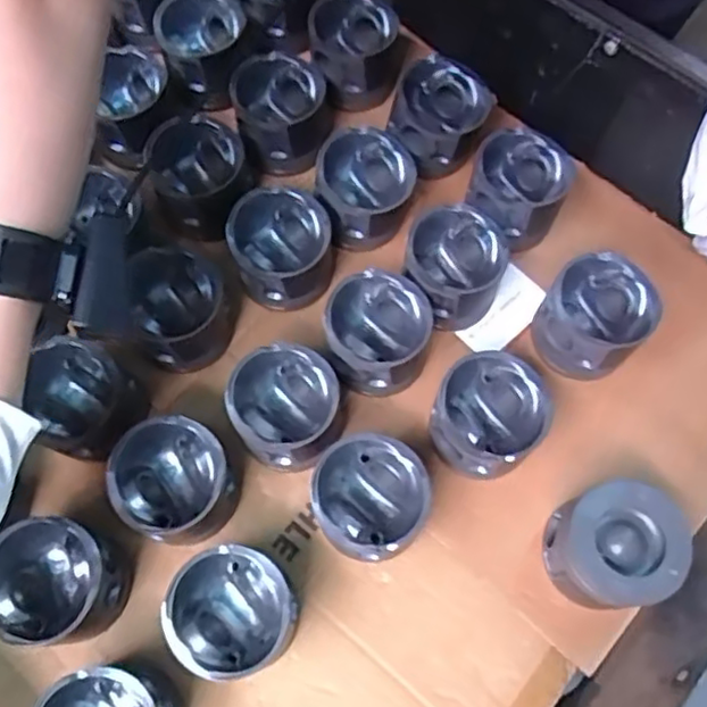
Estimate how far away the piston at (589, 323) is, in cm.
60.3
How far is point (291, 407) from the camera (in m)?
0.534
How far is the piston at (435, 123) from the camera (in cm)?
67.0
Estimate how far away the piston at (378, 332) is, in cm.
59.8
